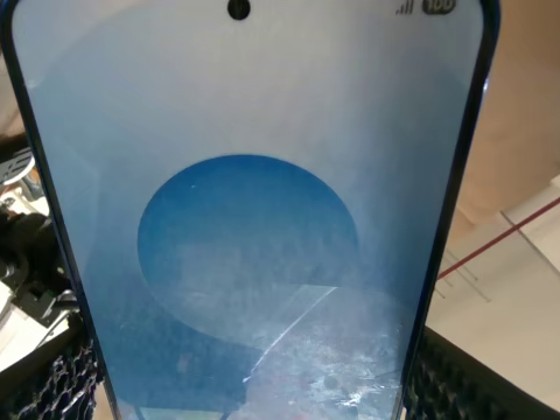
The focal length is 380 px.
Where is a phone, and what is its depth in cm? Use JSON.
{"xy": [249, 126], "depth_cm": 6.6}
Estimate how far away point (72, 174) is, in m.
0.07
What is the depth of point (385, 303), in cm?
8.1
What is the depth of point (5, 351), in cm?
51.7
